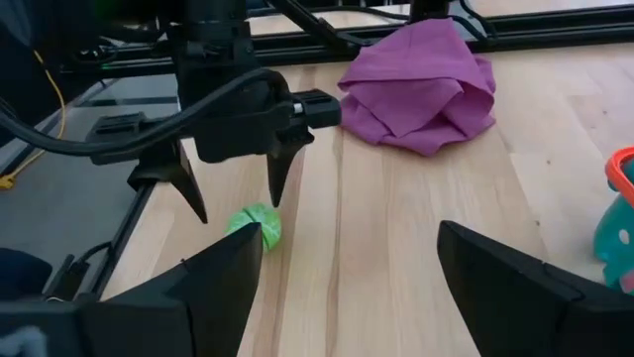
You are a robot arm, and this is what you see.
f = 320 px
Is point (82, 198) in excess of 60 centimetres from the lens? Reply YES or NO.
YES

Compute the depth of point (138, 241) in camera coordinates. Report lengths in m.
0.345 metres

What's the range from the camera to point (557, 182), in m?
0.329 metres

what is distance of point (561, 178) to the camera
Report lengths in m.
0.331 metres

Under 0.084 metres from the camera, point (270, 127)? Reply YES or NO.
NO

